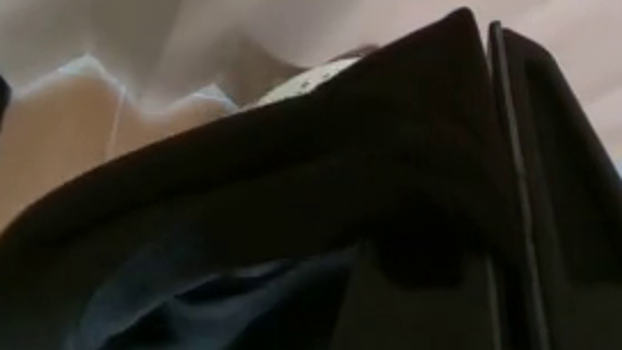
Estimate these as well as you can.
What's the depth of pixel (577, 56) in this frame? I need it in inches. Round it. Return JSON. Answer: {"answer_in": 34}
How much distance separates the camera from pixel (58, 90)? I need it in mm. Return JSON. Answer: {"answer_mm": 1254}
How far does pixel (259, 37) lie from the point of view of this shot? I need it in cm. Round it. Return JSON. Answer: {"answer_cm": 98}
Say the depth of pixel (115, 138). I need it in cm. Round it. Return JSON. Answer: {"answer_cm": 126}
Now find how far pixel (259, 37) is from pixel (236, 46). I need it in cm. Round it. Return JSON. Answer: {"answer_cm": 7}
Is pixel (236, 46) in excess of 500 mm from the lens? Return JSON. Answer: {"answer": true}
